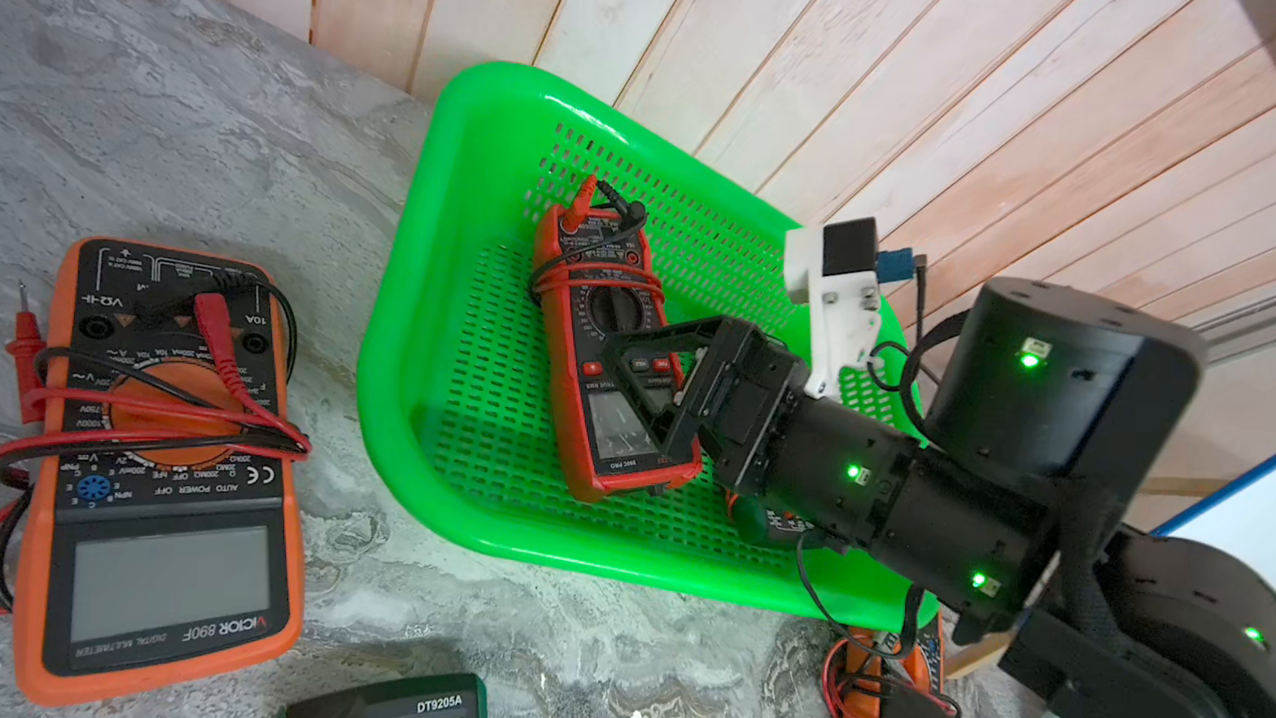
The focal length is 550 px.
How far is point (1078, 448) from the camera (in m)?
0.172
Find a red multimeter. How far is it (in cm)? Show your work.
Location: (600, 288)
Endpoints: (571, 206), (638, 489)
Size in the image = √((638 − 571)² + (489 − 206)²) = 291 px
True size ≈ 17.0 cm
Distance = focal length × true size ÷ size in the image = 550 × 17.0 ÷ 291 = 32.1 cm
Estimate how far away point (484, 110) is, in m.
0.302
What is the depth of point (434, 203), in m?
0.258
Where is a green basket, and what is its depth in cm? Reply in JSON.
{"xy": [453, 363], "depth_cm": 32.6}
